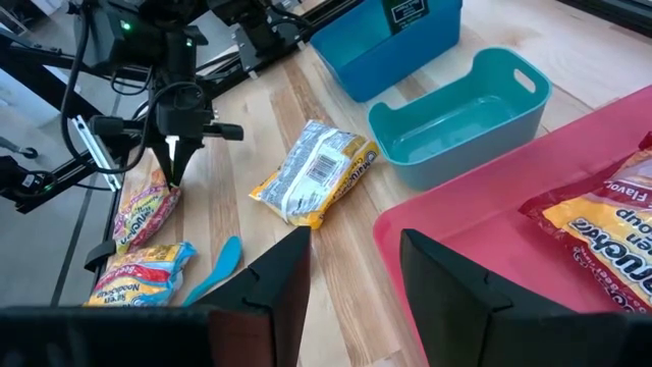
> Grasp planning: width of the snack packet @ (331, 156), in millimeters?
121 millimeters
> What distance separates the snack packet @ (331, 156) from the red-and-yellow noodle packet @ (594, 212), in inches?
9.2 inches
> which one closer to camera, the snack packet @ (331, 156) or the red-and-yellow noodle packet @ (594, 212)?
the red-and-yellow noodle packet
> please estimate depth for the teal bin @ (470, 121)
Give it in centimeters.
36.2 centimeters
